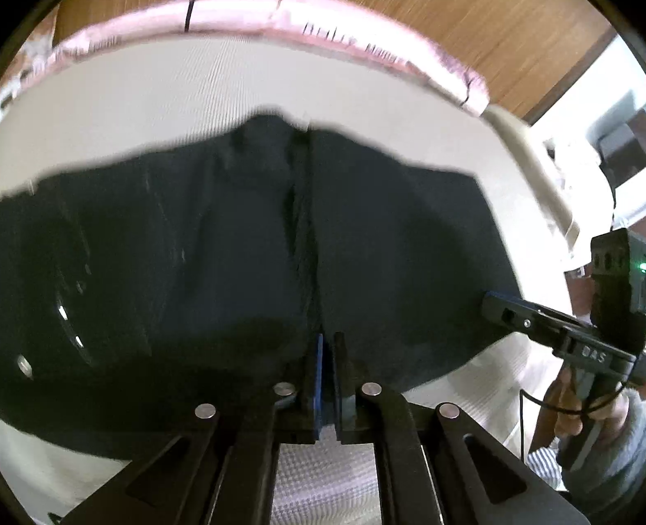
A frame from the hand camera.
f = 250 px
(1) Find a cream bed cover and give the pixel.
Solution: column 158, row 102
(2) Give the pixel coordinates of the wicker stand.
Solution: Not in view
